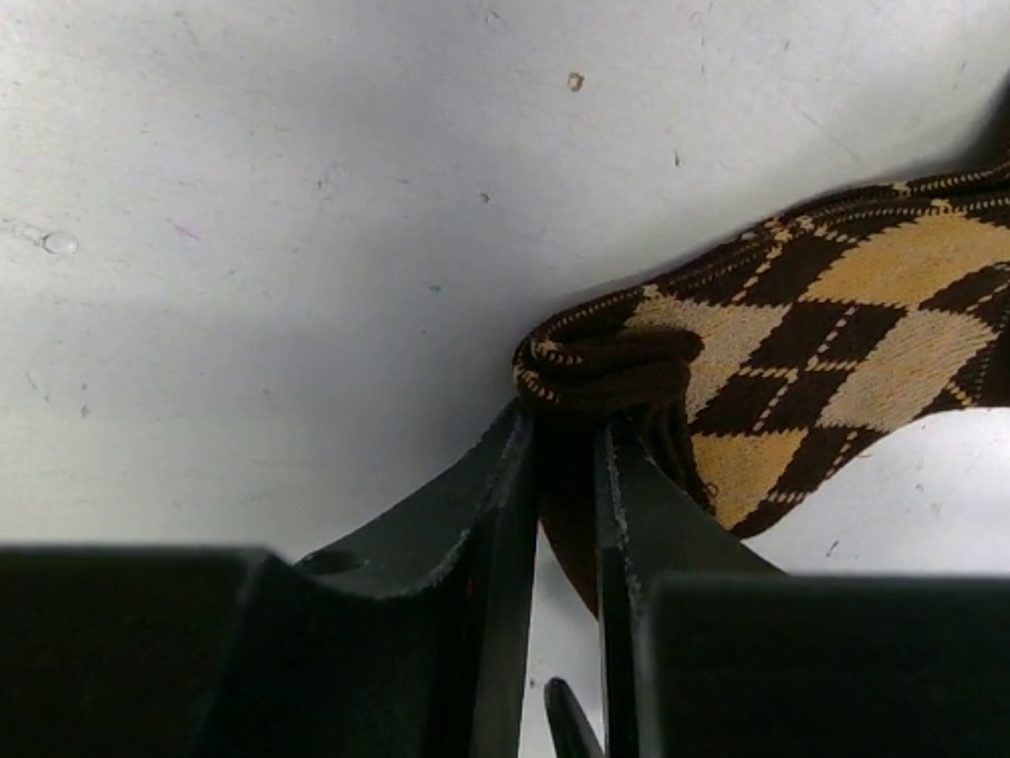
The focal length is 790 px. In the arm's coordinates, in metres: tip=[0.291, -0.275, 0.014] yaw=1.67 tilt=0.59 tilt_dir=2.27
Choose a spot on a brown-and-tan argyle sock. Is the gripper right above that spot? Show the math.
Brown-and-tan argyle sock: at (877, 307)
Going straight down, the gripper lands at: (568, 417)
Error right in the picture ~ 0.071 m
Error up in the picture ~ 0.008 m
Picture right, in the arm's axes = (cos(yaw), sin(yaw)) = (cos(1.67), sin(1.67)) = (-0.099, 0.995)
Picture up, in the arm's axes = (-sin(yaw), cos(yaw)) = (-0.995, -0.099)
Move = error right * picture right + error up * picture up = 0.071 * (-0.099, 0.995) + 0.008 * (-0.995, -0.099) = (-0.015, 0.070) m
Target = tip + move = (0.291, -0.275) + (-0.015, 0.070) = (0.276, -0.205) m
Length of the move = sqrt((-0.015)**2 + 0.070**2) = 0.072 m
Lined up (within 0.02 m)? 0.072 >= 0.02, so no
